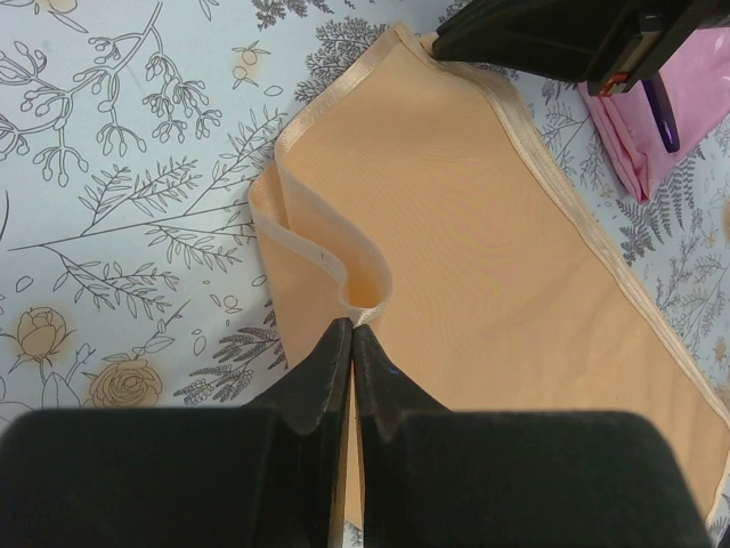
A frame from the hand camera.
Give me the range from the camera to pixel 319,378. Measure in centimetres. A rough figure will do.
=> 9 cm
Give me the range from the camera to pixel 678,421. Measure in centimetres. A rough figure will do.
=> 37 cm
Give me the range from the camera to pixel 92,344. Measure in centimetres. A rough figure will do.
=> 18 cm
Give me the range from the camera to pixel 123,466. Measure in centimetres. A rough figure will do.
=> 3 cm
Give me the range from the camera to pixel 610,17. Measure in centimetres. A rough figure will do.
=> 20 cm
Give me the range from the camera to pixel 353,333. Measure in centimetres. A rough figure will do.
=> 13 cm
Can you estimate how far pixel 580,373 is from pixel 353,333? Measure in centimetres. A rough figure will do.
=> 25 cm
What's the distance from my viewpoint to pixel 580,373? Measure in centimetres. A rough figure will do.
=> 31 cm
